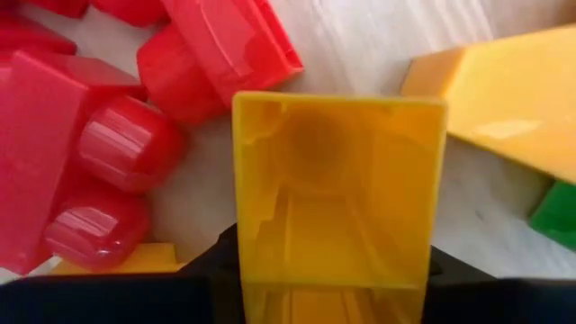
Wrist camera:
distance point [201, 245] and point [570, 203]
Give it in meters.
About 0.135 m.
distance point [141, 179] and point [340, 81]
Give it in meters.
About 0.072 m.
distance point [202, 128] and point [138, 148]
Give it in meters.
About 0.027 m.
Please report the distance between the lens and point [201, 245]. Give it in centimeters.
Point [201, 245] sits about 11.8 cm away.
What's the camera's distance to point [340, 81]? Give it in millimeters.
Around 100 mm.
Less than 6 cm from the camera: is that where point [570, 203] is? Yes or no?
no
